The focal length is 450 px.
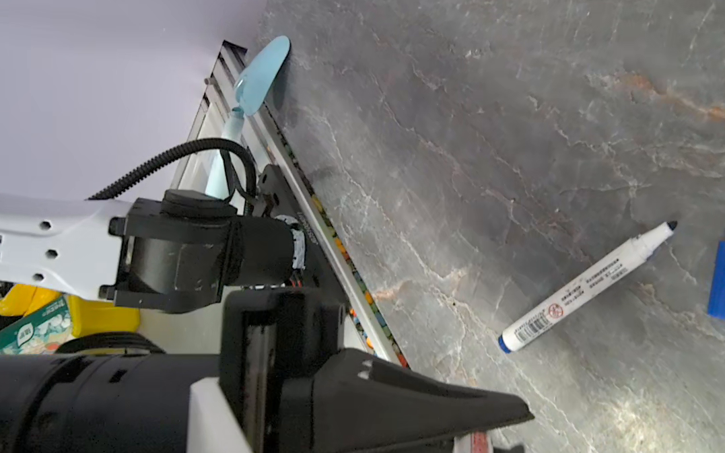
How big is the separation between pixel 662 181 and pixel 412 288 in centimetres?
19.5

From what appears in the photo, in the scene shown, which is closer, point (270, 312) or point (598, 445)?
point (270, 312)

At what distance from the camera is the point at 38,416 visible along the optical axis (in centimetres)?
16.8

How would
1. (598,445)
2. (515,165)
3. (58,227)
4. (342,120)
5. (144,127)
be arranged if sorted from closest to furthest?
(598,445) < (515,165) < (58,227) < (342,120) < (144,127)

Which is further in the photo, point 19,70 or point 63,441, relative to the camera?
point 19,70

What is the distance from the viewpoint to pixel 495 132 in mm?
300

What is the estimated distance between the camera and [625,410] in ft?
0.707

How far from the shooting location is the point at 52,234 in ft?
1.216

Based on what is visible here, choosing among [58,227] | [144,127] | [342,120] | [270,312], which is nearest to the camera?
[270,312]

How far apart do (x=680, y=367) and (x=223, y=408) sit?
205mm

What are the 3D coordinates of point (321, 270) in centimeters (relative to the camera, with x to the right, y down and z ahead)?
(-3.2, 3.8, 43.5)

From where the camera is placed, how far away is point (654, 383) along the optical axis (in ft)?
0.672

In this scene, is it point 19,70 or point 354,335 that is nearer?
point 354,335

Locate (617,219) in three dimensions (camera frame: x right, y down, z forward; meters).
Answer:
(0.142, -0.004, 0.227)

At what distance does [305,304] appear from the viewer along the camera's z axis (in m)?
0.166

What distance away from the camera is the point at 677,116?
20.6cm

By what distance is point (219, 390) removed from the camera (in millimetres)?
139

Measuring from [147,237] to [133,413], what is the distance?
0.773 ft

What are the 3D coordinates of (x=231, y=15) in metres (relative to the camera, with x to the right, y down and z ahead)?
(-0.152, -0.246, 0.630)

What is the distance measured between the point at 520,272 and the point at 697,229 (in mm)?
107

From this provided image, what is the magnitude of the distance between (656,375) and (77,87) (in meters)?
0.688

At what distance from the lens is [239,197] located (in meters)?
0.559

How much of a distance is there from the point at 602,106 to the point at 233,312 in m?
0.217
